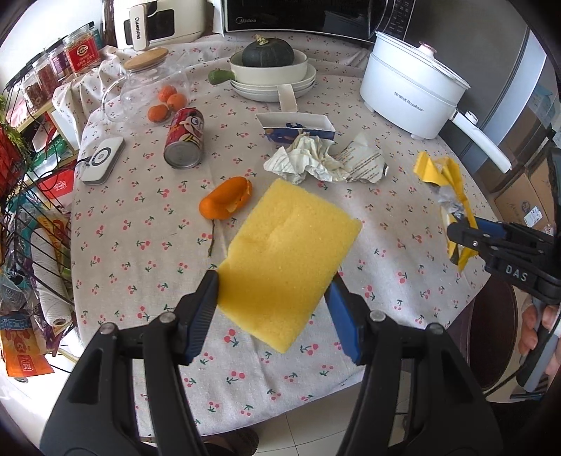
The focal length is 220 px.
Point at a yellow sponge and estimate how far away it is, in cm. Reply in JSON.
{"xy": [285, 255], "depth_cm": 11.3}
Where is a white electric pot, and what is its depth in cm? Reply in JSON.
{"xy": [406, 84], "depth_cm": 27.7}
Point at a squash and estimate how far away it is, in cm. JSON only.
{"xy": [265, 53], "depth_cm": 29.7}
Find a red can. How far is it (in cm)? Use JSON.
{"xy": [184, 143], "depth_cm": 24.0}
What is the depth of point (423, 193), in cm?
27.9
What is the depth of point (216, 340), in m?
0.179
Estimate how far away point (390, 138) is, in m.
0.345
